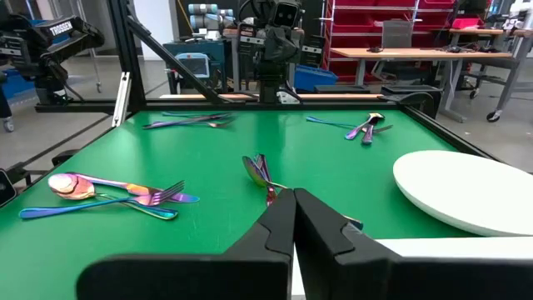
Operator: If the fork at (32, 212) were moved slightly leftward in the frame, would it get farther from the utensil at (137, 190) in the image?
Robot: yes
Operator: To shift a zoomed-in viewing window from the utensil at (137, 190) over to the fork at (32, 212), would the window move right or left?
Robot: left
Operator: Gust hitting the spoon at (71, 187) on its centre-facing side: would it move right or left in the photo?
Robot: left
